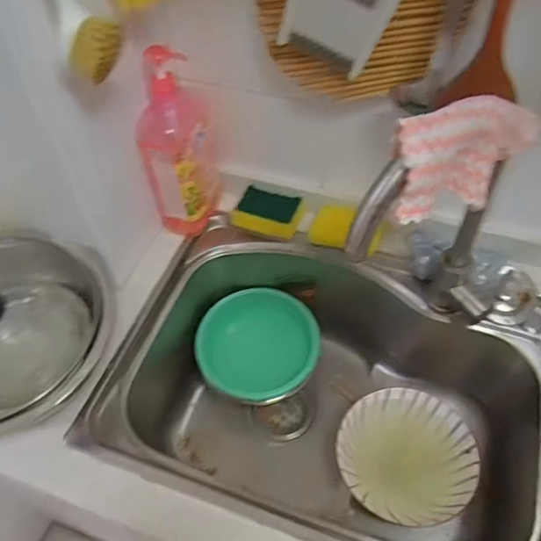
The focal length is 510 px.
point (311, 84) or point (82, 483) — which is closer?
point (82, 483)

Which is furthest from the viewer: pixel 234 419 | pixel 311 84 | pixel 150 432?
pixel 234 419

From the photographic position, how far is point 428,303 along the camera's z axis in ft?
2.450

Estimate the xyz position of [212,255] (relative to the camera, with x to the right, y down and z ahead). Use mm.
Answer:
(-92, -24, 807)

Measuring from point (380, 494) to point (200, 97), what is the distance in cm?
64.2

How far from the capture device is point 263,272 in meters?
0.839

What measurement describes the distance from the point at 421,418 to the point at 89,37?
66.4 cm

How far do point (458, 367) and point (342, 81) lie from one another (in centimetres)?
48.4

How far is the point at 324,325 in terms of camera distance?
0.927 m

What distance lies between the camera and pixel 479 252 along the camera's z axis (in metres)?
0.843

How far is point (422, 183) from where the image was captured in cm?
40.8

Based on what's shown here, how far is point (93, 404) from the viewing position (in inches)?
25.63

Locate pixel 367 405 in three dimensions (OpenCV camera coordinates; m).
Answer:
(0.151, 0.210, 0.795)

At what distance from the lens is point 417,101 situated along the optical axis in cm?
60.1

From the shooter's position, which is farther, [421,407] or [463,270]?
[421,407]

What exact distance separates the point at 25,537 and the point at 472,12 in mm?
1317

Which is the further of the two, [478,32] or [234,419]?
[234,419]

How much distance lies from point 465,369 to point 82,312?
0.592 metres

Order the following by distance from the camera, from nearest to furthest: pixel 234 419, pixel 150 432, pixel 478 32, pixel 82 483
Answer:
pixel 478 32
pixel 82 483
pixel 150 432
pixel 234 419

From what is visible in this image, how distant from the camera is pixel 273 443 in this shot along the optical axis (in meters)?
0.869

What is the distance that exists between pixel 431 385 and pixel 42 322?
0.614 m

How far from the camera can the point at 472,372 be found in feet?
2.657

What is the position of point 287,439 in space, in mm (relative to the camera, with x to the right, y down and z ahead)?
(29, 287, 868)
